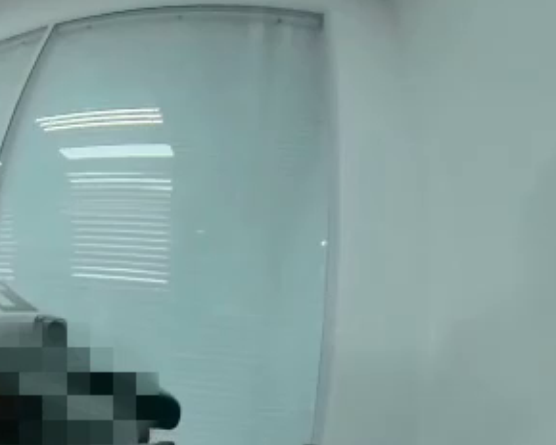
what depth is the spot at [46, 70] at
~89.1 cm
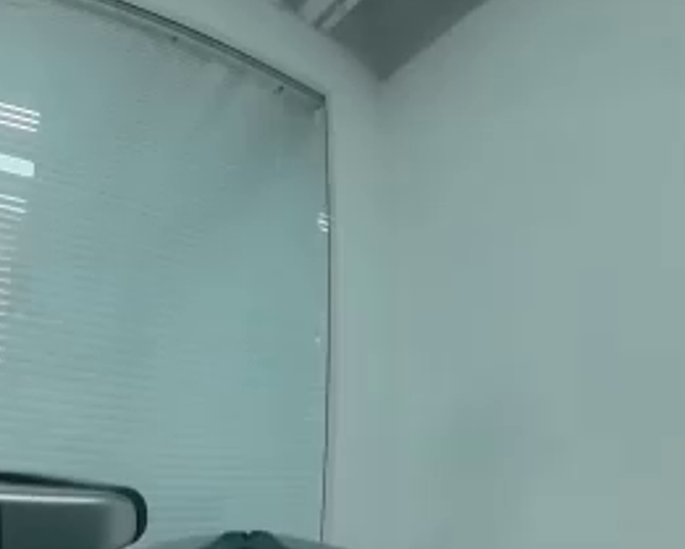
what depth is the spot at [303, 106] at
~126.7 cm
